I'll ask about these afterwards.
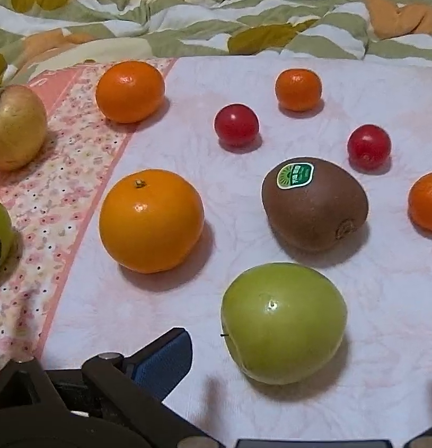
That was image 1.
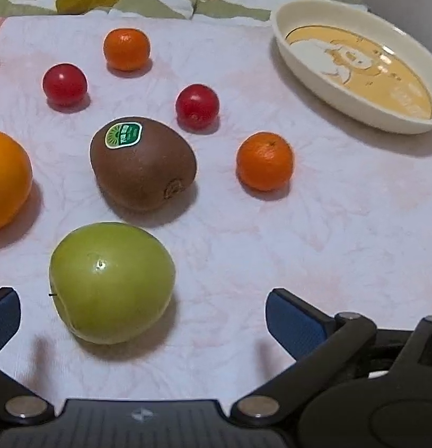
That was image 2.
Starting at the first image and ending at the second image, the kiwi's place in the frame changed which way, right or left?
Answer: Left.
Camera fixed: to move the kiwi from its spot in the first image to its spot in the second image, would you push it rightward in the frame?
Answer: No.
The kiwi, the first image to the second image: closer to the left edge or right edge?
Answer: Left edge.
